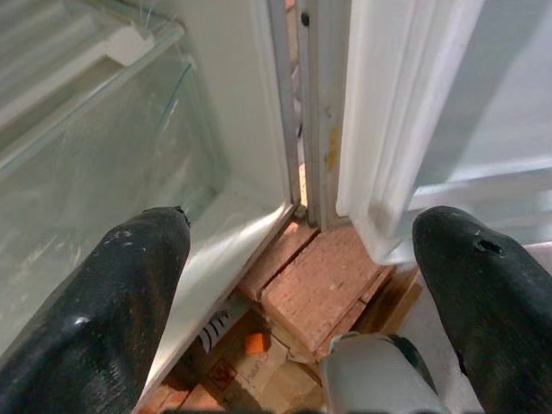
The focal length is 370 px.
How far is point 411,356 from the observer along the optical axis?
0.282m

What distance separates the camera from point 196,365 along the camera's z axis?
1.878 feet

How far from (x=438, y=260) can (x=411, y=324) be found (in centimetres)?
58.3

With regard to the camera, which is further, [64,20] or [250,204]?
[250,204]

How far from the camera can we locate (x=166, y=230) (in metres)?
0.083

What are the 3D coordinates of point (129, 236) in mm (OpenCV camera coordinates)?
(-30, 6, 74)

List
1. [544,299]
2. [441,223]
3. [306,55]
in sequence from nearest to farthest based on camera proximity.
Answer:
1. [544,299]
2. [441,223]
3. [306,55]

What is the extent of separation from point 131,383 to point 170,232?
32 millimetres

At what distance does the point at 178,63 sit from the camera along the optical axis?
1.033 ft

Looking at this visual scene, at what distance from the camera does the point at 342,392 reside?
0.260 metres

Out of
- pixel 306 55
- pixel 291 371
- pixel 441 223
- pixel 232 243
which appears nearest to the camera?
pixel 441 223

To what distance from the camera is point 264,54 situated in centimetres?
28.2

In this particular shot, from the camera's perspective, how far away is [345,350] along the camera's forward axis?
0.977 ft

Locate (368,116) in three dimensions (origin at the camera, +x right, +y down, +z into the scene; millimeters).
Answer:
(69, -68, 274)

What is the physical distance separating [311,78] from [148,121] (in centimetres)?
14.9

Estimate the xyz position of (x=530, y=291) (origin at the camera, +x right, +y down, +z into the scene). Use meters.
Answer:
(0.043, 0.014, 0.062)

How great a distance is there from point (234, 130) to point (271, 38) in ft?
0.465

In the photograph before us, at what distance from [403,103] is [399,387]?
0.612 feet

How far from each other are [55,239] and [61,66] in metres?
0.147

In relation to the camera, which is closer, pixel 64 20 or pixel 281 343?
pixel 64 20

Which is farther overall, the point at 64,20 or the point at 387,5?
the point at 64,20

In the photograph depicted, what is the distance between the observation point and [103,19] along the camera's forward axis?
0.263m

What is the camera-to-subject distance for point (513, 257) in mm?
69
